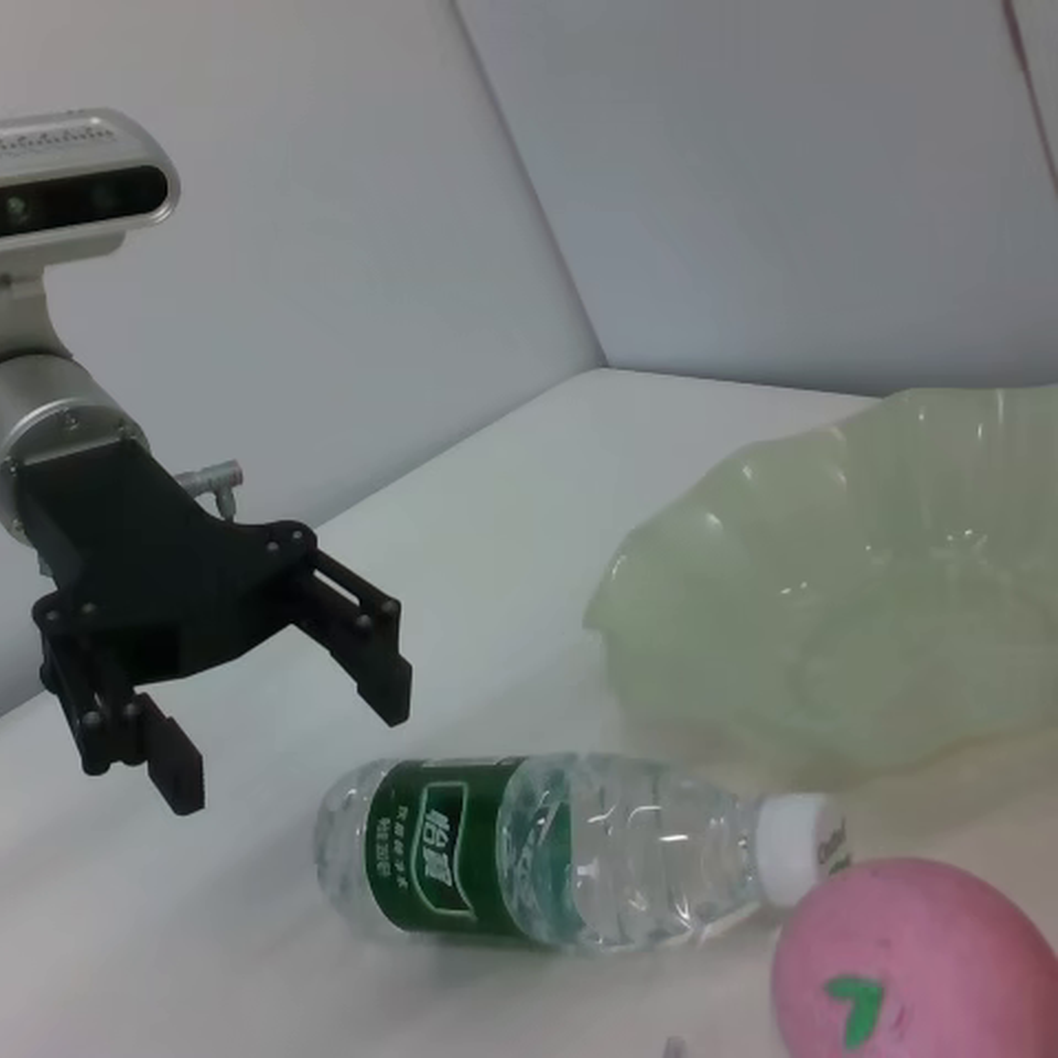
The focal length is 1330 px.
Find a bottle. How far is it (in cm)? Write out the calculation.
Location: (574, 847)
Edge pixels: (575, 949), (588, 753)
Apparent size = sqrt((588 - 575)**2 + (949 - 753)**2) = 196 px
Actual size ~ 6.1 cm
Distance from the camera = focal length * actual size / apparent size = 1330 * 6.1 / 196 = 41.4 cm
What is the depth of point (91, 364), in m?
0.87
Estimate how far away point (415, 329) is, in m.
0.94
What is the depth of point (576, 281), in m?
0.95
